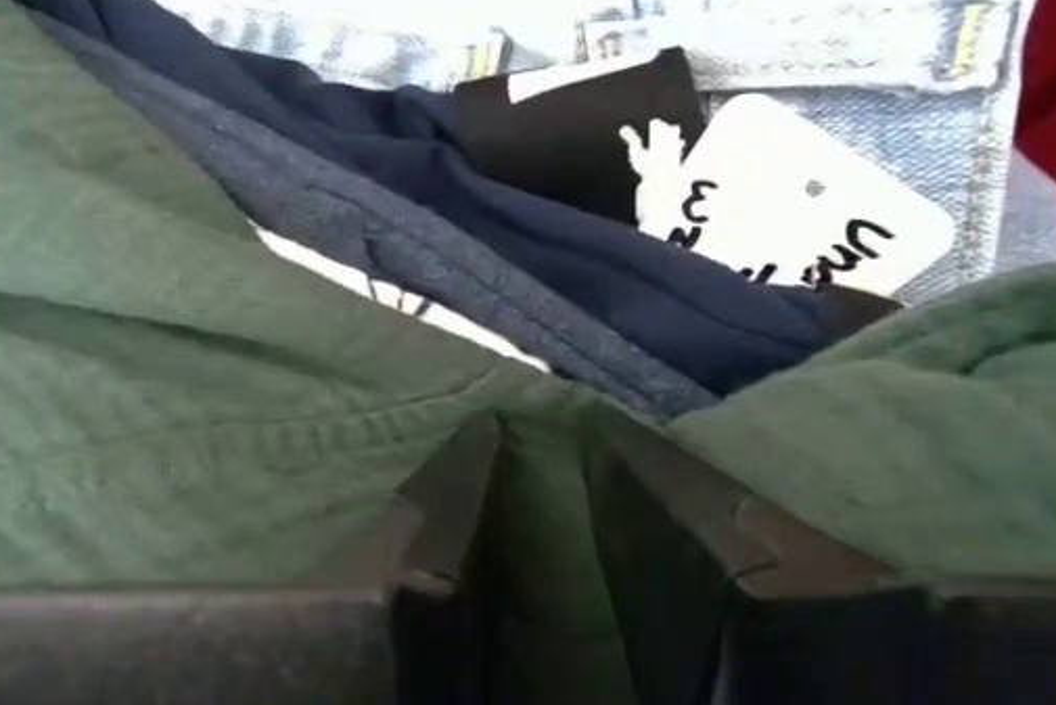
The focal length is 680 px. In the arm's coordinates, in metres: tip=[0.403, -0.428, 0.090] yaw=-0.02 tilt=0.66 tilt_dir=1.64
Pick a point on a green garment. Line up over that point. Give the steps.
Green garment: pixel (540, 385)
Spot straight below the gripper: (541, 453)
Gap right in the picture ≈ 0.000 m
Gap up in the picture ≈ 0.009 m
Picture right, in the arm's axes = (cos(yaw), sin(yaw)) = (cos(-0.02), sin(-0.02)) = (1.000, -0.020)
Picture up, in the arm's axes = (-sin(yaw), cos(yaw)) = (0.020, 1.000)
Move = gap right * picture right + gap up * picture up = 0.000 * (1.000, -0.020) + 0.009 * (0.020, 1.000) = (0.000, 0.009) m
Goal = tip + move = (0.403, -0.428) + (0.000, 0.009) = (0.403, -0.419) m
Length of the move = sqrt(0.000^2 + 0.009^2) = 0.009 m
Lined up before moving (within 0.02 m)? 0.009 < 0.02, so yes
